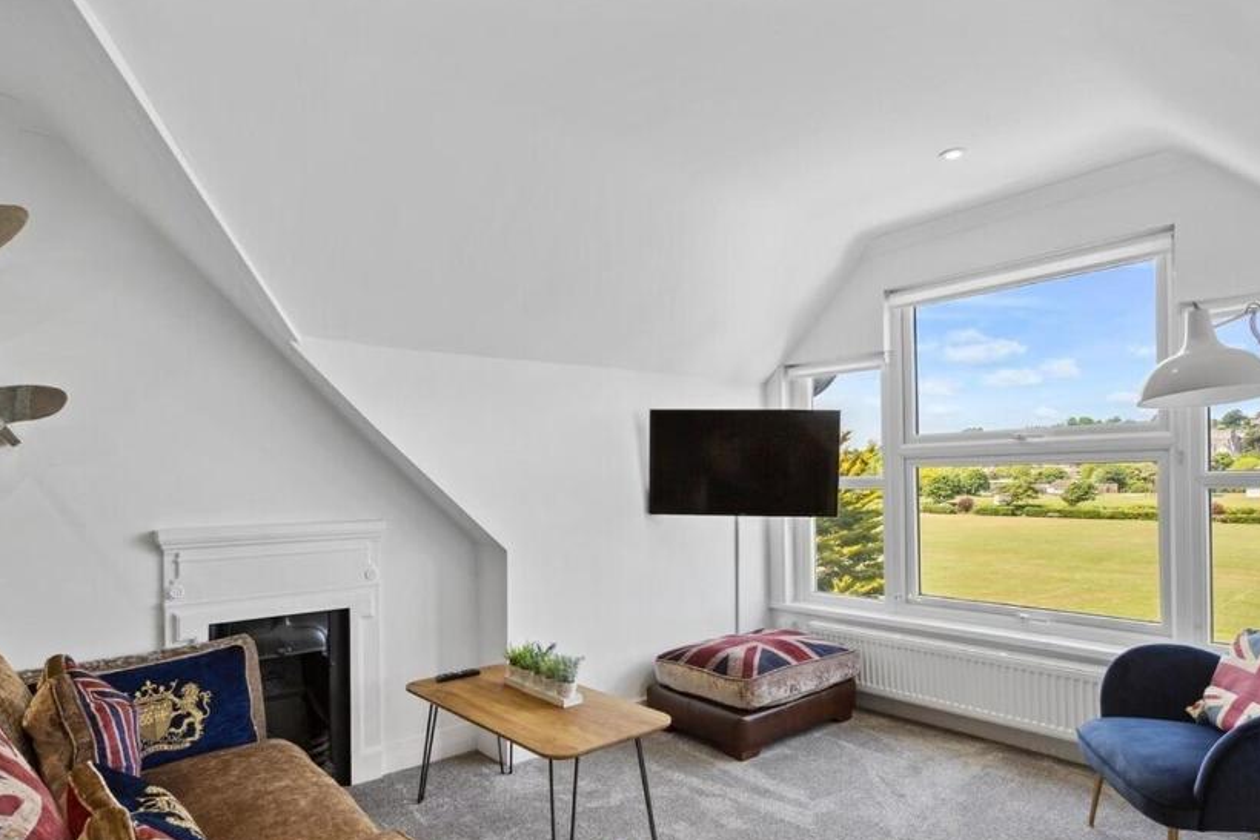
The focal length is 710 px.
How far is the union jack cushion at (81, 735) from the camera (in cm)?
172.1
